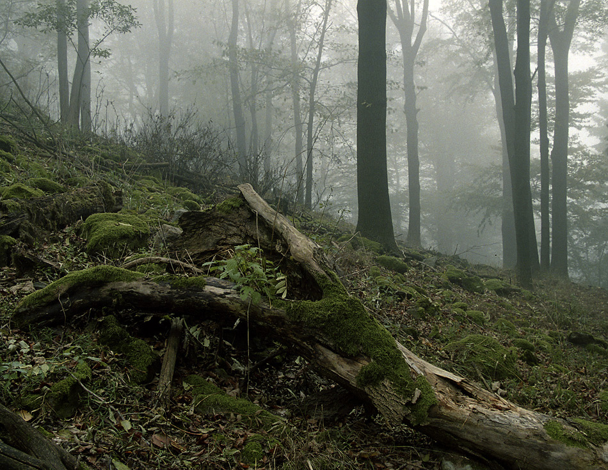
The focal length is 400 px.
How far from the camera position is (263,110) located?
114 feet

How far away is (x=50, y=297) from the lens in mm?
3164

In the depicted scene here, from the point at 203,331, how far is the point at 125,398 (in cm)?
102

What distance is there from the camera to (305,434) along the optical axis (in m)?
2.84

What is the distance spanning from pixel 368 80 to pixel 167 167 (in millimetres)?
5222

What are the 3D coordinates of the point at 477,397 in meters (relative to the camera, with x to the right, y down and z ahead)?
(1.19, 1.11, 2.72)

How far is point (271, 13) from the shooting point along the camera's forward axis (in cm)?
2191

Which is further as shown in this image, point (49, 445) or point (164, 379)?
point (164, 379)

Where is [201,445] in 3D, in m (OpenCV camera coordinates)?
(-0.66, 1.36, 2.57)

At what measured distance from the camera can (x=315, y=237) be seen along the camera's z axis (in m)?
6.39

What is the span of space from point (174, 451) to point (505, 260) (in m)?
17.3

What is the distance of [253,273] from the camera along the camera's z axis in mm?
3115

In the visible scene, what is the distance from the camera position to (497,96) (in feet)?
86.4

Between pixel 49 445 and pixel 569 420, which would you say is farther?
pixel 569 420

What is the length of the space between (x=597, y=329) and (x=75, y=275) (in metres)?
8.21

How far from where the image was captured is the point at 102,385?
2.82 m

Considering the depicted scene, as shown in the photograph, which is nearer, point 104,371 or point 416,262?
point 104,371

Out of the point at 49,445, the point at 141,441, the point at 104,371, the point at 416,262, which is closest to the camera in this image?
the point at 49,445

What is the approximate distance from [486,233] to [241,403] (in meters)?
42.5

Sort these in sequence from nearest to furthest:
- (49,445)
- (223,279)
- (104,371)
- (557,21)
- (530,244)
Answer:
(49,445)
(104,371)
(223,279)
(530,244)
(557,21)

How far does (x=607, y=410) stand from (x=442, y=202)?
31.4m

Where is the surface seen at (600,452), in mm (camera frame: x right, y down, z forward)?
(1792, 1314, 2400)

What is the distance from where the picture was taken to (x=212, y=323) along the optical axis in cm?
377
